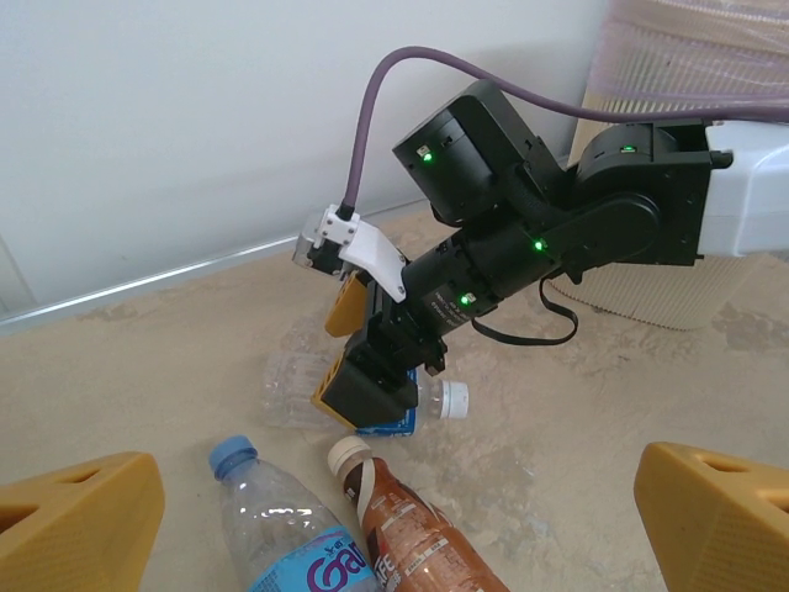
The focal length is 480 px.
(1) Drawing a vertical line through the blue-capped bottle at column 289, row 545, how many of the brown bottle at column 421, row 554 and the blue-capped bottle at column 289, row 545 lie strictly to its left in the picture: one or none?
Solution: None
(2) In this photo, which way should my eyes move to go from the brown bottle at column 421, row 554 to the blue-capped bottle at column 289, row 545, right or left?
Solution: Left
